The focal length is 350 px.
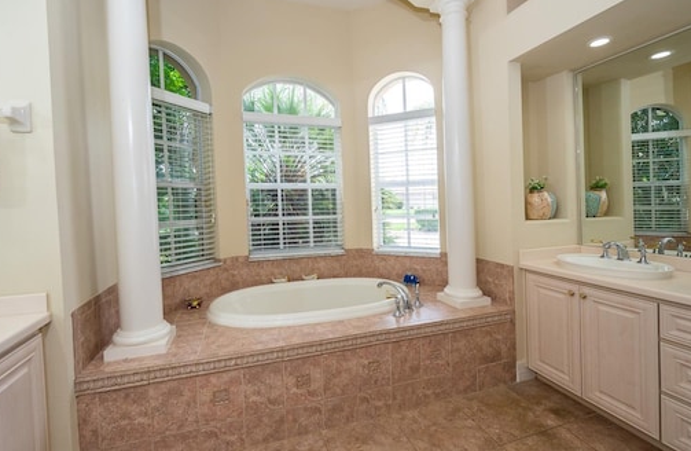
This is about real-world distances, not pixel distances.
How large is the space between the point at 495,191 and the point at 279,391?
1932 mm

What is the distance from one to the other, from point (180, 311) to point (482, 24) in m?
3.17

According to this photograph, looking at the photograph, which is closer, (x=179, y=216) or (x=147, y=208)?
(x=147, y=208)

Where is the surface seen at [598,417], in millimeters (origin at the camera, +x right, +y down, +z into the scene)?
(1490, 1121, 1977)

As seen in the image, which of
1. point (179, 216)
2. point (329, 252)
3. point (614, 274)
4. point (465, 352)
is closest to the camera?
point (614, 274)

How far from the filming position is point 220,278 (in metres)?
3.13

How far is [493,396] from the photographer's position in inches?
89.3

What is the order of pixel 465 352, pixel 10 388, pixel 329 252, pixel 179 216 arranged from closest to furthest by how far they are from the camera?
1. pixel 10 388
2. pixel 465 352
3. pixel 179 216
4. pixel 329 252

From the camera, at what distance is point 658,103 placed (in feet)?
6.32

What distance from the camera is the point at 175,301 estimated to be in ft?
9.33

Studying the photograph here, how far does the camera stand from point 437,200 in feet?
10.4

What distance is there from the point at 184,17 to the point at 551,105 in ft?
9.81

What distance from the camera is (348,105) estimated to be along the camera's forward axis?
11.3ft

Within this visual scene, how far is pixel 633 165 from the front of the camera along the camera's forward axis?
2.10 meters

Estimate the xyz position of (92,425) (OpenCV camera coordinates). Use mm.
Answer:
(-1172, 931, 1797)

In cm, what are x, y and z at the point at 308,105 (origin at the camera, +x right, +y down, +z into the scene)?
(-35, -119, 343)

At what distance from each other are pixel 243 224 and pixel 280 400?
66.0 inches

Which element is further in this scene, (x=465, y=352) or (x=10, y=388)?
(x=465, y=352)

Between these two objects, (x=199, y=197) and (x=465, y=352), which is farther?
(x=199, y=197)

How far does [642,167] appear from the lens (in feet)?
6.70

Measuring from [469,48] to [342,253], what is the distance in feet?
6.93

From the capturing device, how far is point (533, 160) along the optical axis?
270 centimetres

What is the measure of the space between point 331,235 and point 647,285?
252 centimetres
